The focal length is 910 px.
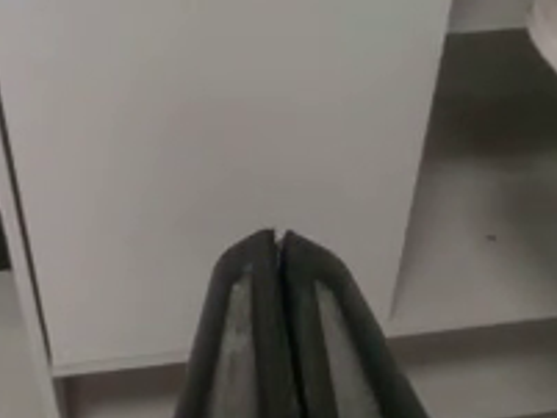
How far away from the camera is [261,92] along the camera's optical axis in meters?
0.455

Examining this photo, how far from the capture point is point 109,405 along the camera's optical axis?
2.156 feet

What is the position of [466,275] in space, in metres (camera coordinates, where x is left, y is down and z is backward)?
(-0.128, 0.047, -0.637)

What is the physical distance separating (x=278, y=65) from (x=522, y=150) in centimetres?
33.7

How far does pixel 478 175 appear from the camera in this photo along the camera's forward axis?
2.317ft

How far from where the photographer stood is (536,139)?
0.737 meters

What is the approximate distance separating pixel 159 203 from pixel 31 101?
0.091 metres

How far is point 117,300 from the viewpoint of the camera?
0.519 metres

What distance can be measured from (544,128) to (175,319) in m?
0.362

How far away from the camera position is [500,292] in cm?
63.0

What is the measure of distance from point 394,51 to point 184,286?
0.579 ft

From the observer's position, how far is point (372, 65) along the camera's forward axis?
18.20 inches

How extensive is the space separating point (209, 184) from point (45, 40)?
0.118 metres

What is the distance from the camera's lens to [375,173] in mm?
508

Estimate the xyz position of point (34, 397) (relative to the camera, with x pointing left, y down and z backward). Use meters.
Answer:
(0.189, 0.145, -0.678)

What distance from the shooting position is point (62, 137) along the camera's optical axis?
44.1 cm

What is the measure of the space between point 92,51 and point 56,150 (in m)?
0.056

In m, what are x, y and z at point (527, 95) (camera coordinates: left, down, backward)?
(-0.200, -0.090, -0.770)
